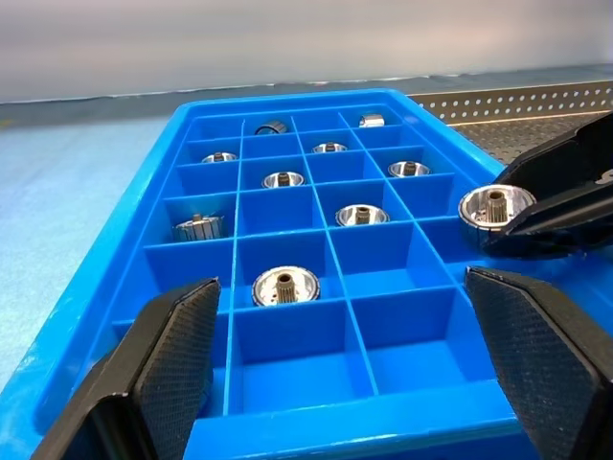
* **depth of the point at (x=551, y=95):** 21 inches.
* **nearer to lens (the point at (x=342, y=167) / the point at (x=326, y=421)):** The point at (x=326, y=421).
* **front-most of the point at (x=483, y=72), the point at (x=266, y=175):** The point at (x=266, y=175).
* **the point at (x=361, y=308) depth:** 7 inches.
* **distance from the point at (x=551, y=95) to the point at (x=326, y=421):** 23 inches.
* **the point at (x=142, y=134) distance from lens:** 19 inches.
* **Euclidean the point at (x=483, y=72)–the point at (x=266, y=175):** 23 inches.
